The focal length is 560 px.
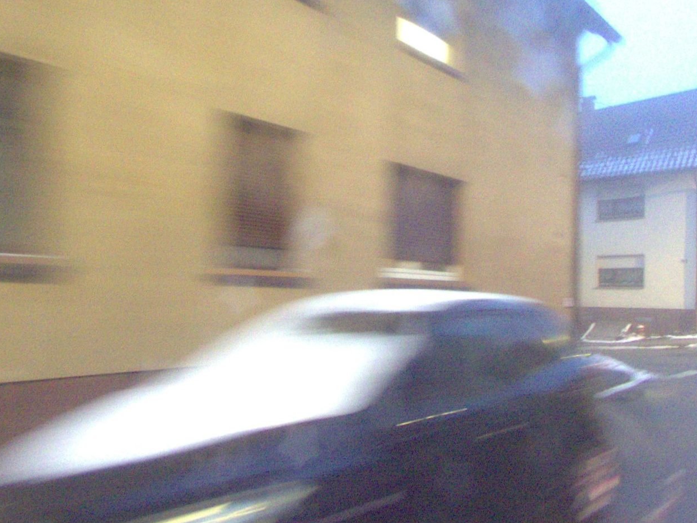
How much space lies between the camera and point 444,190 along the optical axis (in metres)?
8.17

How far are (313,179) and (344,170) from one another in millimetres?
503

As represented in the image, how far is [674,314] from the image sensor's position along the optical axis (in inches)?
847

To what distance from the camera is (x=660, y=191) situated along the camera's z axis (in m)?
22.1

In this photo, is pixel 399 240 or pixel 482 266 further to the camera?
pixel 482 266

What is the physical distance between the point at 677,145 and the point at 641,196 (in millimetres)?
2191

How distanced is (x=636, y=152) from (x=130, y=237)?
926 inches

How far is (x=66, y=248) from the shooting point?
4373 mm

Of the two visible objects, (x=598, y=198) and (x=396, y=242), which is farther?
(x=598, y=198)

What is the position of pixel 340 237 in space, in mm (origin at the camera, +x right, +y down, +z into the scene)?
(-96, -271, 6461)

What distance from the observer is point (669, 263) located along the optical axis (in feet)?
71.4

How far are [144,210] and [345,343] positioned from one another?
2.19 meters

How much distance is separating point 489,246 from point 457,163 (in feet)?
4.63

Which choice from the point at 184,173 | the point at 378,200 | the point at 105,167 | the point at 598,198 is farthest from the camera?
the point at 598,198

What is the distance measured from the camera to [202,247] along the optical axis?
521 cm

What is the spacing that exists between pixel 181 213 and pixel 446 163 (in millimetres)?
4226

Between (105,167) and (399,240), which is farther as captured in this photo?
(399,240)

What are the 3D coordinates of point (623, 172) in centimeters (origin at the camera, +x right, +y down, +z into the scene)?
(1095, -340, 2248)

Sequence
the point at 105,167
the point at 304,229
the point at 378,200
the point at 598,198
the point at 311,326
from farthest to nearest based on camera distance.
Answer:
the point at 598,198 > the point at 378,200 > the point at 304,229 > the point at 105,167 > the point at 311,326

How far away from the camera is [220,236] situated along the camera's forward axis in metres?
5.34

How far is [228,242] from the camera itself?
5665mm

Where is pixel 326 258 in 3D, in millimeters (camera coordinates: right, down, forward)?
(-249, -23, 6302)

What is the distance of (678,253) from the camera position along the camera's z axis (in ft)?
70.8
